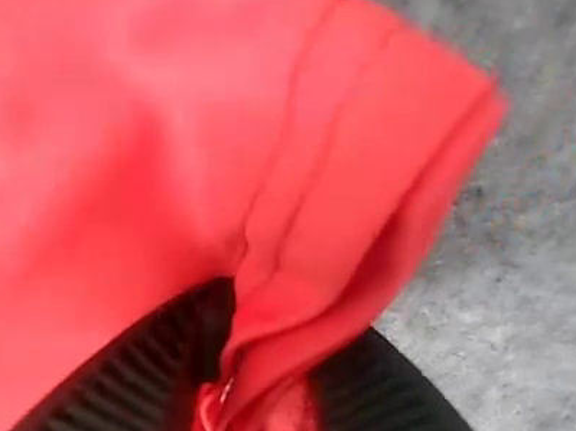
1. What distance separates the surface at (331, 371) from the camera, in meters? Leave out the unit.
0.11
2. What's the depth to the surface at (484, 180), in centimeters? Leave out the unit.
11
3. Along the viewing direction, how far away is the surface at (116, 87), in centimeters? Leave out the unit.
11
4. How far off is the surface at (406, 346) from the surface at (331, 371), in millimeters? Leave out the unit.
30
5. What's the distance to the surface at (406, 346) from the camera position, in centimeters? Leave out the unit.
13
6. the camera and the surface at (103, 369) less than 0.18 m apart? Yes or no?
yes
